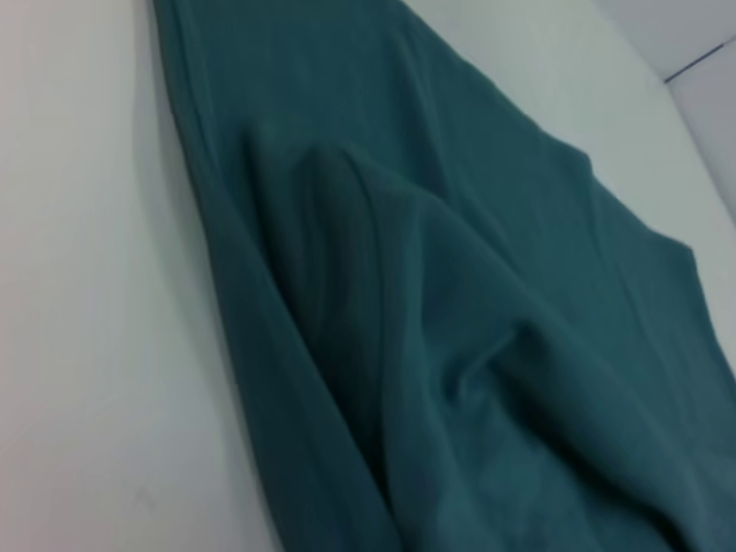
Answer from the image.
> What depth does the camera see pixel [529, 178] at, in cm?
Along the camera's viewing axis, pixel [529, 178] is 51.0 cm out.
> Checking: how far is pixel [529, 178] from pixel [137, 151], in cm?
A string stretched from pixel [529, 178] to pixel [137, 151] would measure 31.1 cm.
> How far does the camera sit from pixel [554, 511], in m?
In this image, the depth of pixel [554, 511] is roughly 0.319 m.
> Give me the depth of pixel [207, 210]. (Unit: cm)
Pixel [207, 210] appears at a camera distance of 25.3 cm.
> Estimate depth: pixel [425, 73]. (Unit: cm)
Pixel [425, 73] has a depth from the camera of 45.4 cm.
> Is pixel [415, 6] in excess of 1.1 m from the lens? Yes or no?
No.
